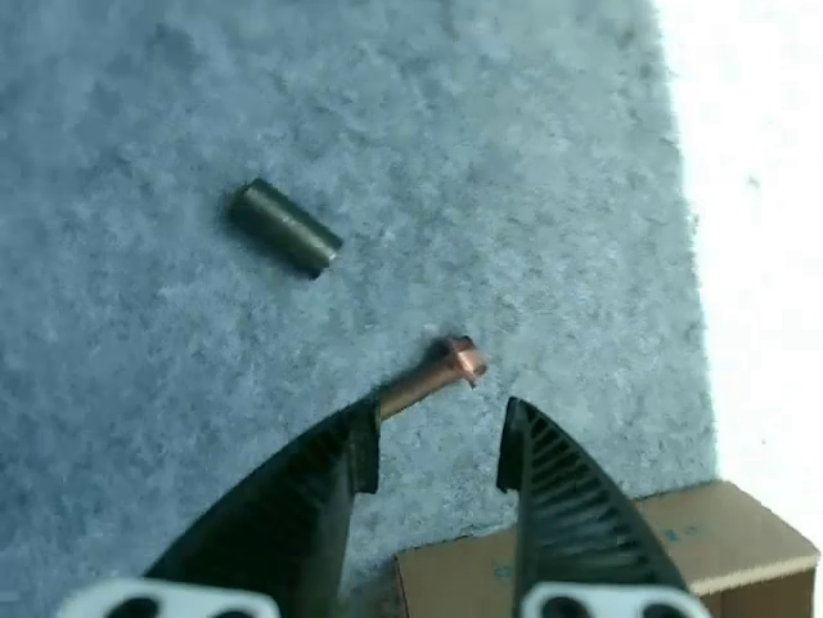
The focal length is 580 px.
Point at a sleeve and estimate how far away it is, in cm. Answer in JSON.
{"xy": [286, 229], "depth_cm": 18.5}
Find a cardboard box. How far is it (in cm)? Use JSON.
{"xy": [705, 538], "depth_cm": 22.2}
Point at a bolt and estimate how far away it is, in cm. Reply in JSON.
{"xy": [430, 375], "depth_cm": 21.0}
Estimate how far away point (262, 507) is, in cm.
9.2
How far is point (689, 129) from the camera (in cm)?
22.6
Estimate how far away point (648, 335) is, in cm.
23.8
